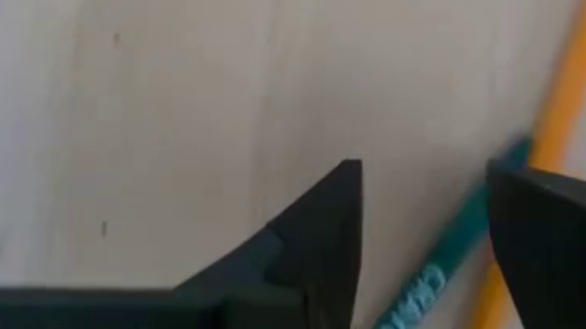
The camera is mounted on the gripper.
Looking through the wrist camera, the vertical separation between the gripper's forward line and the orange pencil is one centimetre up.
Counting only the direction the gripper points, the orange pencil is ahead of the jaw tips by two centimetres.
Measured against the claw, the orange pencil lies right.
